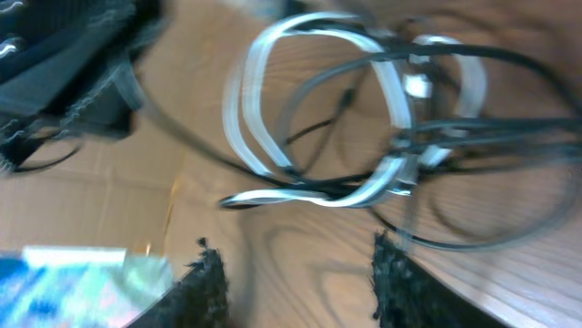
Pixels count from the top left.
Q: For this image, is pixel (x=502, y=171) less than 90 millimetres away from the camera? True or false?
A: False
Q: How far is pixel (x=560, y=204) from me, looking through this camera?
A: 155 millimetres from the camera.
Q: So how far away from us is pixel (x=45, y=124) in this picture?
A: It's 133 millimetres away.
